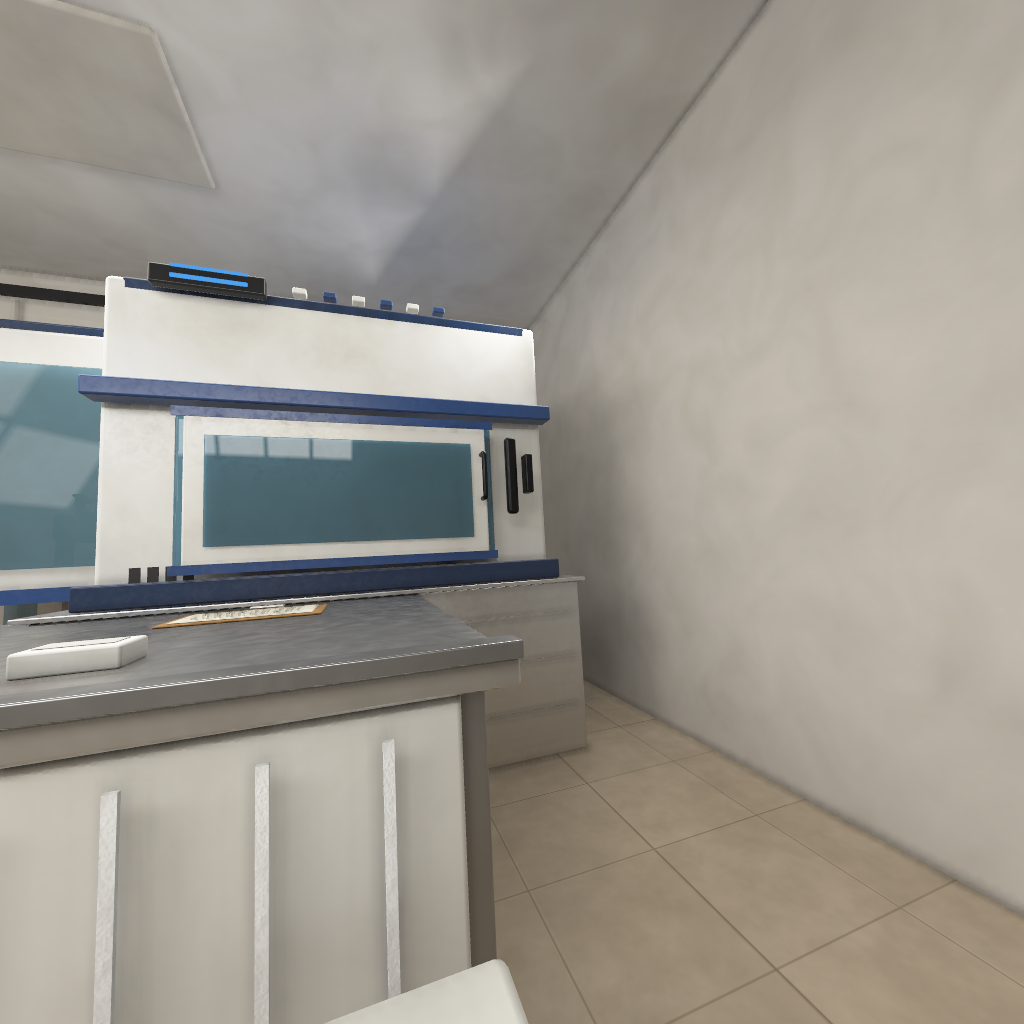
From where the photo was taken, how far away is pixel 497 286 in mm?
3553

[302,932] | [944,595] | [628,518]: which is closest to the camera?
[302,932]

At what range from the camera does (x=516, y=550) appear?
7.744 ft

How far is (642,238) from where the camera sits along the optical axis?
2554mm

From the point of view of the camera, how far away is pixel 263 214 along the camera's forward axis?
2700mm

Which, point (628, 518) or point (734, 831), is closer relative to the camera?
point (734, 831)

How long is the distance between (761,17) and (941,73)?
38.30 inches

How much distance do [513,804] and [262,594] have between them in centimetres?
135.3

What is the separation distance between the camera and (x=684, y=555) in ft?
7.452

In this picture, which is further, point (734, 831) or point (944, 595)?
point (734, 831)

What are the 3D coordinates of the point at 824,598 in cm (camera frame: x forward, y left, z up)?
(158.9, -114.7, -31.8)

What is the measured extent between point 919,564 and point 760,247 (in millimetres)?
1376

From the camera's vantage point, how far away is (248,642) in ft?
3.269

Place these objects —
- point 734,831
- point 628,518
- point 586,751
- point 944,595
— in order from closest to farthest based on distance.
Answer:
point 944,595 → point 734,831 → point 586,751 → point 628,518

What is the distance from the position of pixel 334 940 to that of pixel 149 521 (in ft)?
6.087

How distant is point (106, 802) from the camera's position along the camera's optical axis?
52.0 cm

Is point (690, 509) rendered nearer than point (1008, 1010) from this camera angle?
No

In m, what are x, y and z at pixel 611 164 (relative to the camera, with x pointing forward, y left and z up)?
(2.474, -0.569, 1.987)

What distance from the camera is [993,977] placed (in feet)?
3.189

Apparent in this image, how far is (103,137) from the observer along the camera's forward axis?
7.059 feet

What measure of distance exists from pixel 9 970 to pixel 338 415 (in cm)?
179.4

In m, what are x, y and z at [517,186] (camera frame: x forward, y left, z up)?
(2.590, -0.033, 1.948)

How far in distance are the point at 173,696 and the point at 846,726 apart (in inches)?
76.84
